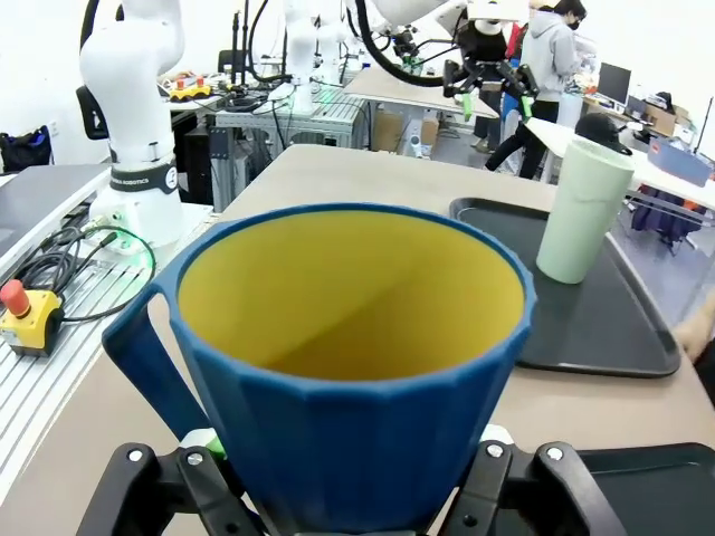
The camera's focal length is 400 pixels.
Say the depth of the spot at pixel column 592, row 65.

About 366 centimetres from the camera.

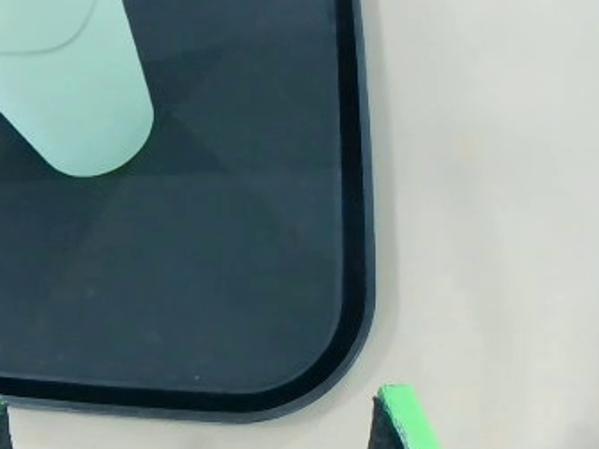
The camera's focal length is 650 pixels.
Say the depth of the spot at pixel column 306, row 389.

About 27 centimetres from the camera.

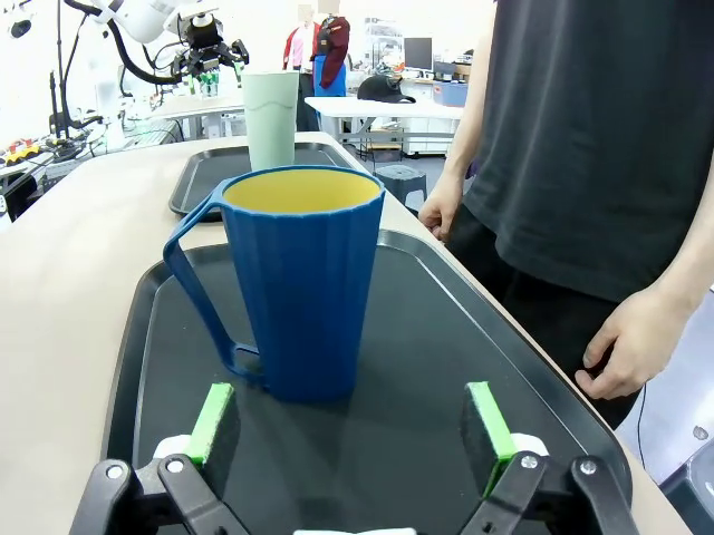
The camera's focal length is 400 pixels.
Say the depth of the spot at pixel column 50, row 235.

About 43 centimetres from the camera.

